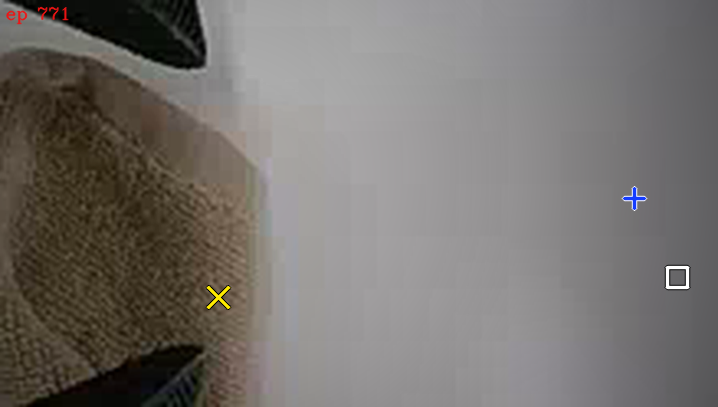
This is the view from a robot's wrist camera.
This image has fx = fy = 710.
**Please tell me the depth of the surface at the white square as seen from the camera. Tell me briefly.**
I'd estimate 13.1 inches.

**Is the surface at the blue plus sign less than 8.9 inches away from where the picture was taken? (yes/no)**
no

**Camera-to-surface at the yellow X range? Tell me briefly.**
Depth: 9.0 inches.

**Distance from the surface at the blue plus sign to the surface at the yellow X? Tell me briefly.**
They're about 7.5 inches apart.

